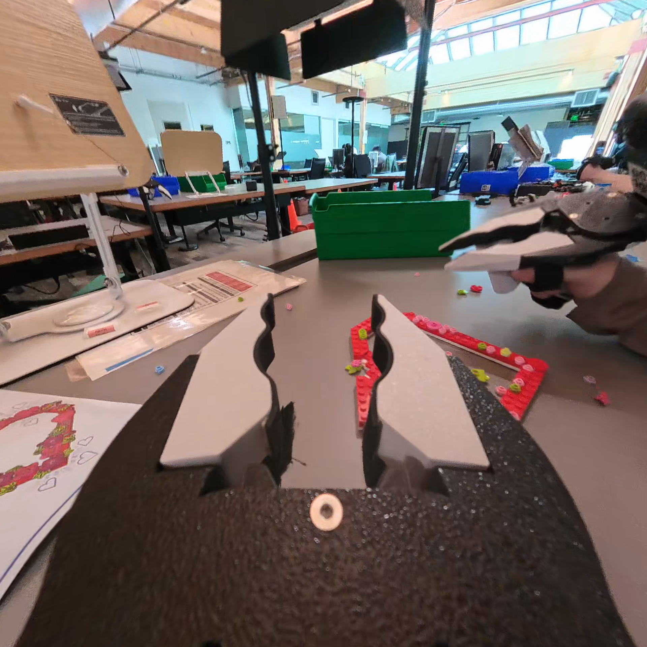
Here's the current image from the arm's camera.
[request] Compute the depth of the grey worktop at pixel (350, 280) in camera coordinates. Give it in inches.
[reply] About 17.6 in.
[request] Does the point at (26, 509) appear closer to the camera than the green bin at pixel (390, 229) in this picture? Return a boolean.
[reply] True
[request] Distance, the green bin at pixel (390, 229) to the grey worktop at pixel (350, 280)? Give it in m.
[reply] About 0.139 m.
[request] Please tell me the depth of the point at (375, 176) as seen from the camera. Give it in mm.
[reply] About 3997 mm.
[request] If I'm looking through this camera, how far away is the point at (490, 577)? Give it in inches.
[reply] About 1.7 in.
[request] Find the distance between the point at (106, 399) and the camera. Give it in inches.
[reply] About 9.2 in.
